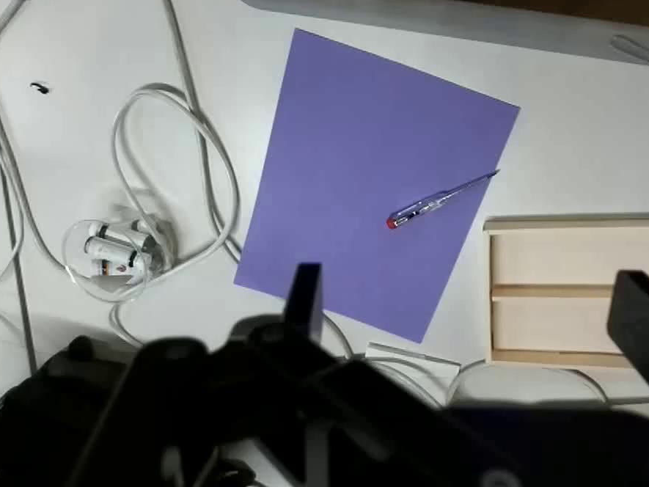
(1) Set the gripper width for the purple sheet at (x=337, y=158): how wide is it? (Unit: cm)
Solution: 26.0cm
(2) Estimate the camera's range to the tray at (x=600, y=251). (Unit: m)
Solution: 0.606m
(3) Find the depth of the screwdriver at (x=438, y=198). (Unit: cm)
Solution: 62.4cm
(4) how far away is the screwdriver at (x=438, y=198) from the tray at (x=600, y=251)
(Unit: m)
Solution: 0.191m
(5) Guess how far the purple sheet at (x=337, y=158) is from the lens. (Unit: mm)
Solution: 633mm
